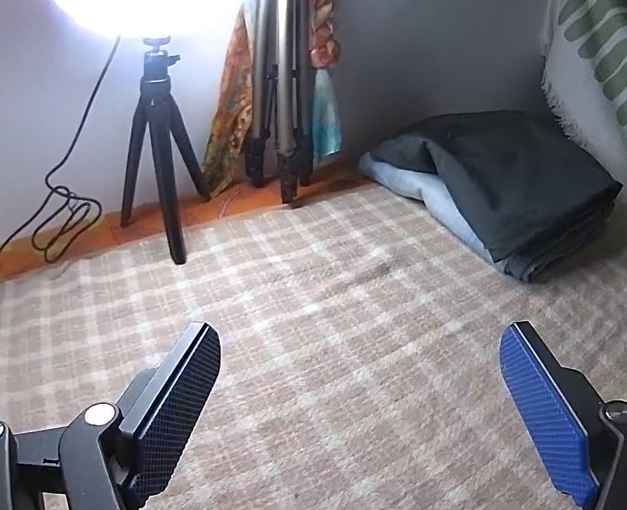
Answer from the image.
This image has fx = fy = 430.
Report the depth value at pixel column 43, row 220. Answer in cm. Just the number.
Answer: 37.9
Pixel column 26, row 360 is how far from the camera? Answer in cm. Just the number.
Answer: 26.1
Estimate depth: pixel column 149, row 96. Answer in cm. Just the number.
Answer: 33.6
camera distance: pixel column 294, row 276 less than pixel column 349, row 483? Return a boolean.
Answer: false
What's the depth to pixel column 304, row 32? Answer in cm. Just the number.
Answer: 38.8
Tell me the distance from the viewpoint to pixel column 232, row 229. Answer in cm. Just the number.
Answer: 42.6
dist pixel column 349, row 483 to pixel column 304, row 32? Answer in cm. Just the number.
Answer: 39.5
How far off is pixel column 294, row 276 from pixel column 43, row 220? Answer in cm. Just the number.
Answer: 27.2
